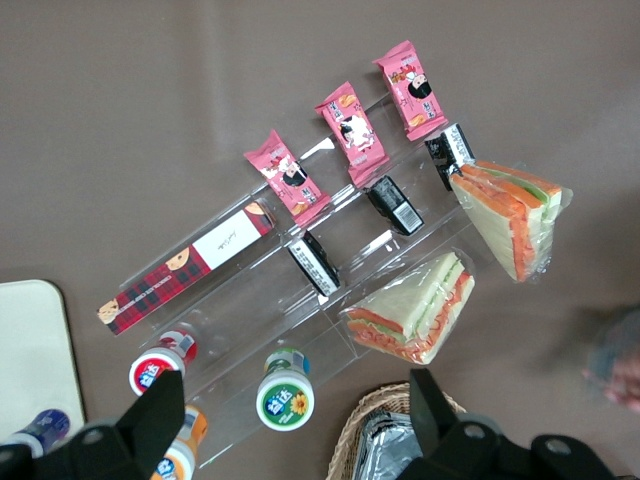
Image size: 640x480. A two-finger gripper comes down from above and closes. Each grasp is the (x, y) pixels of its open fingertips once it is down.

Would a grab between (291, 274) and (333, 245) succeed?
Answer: Yes

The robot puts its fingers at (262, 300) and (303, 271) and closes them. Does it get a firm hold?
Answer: No

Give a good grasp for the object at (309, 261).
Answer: [[295, 274], [332, 250]]

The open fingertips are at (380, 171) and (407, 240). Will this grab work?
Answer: Yes

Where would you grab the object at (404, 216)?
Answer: [[374, 220], [406, 192]]

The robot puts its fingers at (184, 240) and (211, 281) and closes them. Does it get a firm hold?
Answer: Yes

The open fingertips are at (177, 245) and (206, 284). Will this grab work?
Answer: Yes

